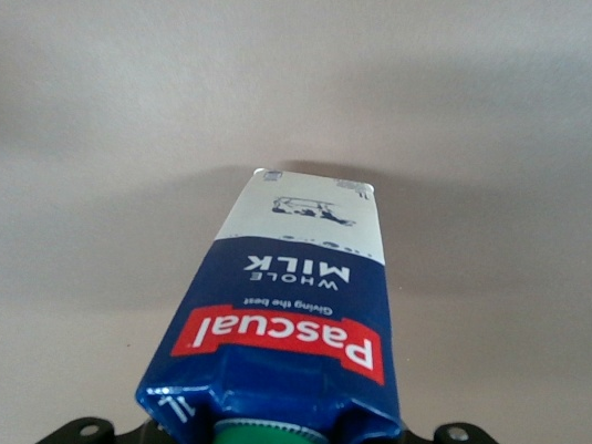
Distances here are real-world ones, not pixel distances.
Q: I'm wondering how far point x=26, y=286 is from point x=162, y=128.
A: 178 millimeters
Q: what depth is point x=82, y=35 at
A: 291 millimeters
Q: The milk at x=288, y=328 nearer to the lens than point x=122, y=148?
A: yes
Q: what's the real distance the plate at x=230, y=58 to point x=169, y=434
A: plate not visible
